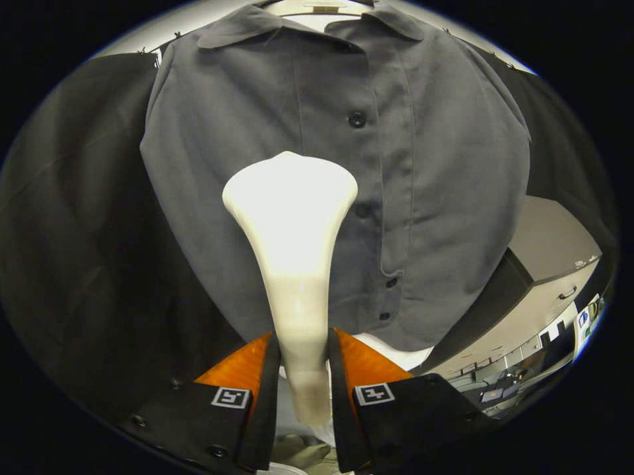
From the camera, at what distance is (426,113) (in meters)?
0.16

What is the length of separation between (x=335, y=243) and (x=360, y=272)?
0.05 m

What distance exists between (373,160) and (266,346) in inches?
7.48

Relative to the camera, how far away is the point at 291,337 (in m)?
0.12

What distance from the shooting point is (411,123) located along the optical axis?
162 millimetres

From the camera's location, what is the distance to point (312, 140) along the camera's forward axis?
6.84 inches

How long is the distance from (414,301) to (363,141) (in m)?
0.24

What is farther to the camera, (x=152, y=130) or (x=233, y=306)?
(x=233, y=306)

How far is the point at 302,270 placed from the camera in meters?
0.12

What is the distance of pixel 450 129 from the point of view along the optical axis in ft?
0.54

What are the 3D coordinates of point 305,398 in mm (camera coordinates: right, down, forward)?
(-5, 126, 108)

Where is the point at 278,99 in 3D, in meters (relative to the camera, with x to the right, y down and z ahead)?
(-0.031, -0.139, 0.150)

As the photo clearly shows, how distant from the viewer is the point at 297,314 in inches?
4.70

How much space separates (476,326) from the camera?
28.3 cm

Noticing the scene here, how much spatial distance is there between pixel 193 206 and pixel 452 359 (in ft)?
1.99

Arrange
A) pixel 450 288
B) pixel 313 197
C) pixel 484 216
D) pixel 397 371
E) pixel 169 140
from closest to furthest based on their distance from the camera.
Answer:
pixel 397 371, pixel 313 197, pixel 169 140, pixel 484 216, pixel 450 288

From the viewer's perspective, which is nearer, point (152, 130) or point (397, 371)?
point (397, 371)

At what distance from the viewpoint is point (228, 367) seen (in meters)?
0.08

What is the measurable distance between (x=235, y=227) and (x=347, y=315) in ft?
0.63

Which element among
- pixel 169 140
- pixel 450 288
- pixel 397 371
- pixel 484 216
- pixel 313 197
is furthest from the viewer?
pixel 450 288

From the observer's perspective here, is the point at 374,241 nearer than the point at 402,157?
No

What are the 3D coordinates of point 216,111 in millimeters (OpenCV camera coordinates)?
(-90, -136, 152)

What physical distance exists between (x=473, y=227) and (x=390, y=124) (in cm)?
16.9
